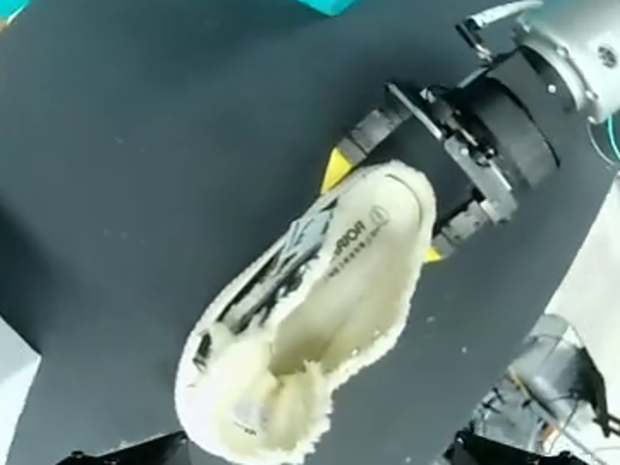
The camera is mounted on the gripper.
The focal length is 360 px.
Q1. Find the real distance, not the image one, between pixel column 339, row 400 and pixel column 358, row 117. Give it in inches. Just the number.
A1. 9.8

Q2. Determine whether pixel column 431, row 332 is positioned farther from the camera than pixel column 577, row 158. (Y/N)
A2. N

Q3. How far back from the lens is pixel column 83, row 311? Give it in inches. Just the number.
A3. 10.0

